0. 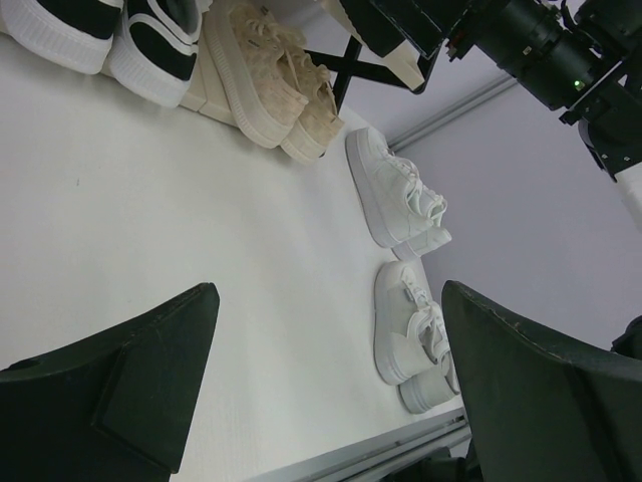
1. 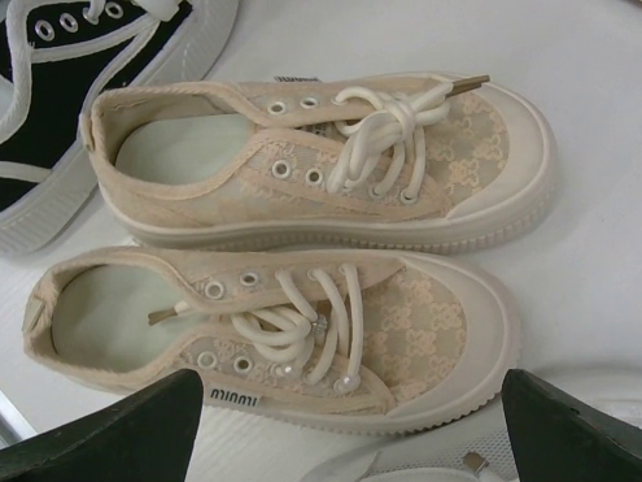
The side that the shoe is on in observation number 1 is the left.
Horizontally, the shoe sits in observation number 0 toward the left.
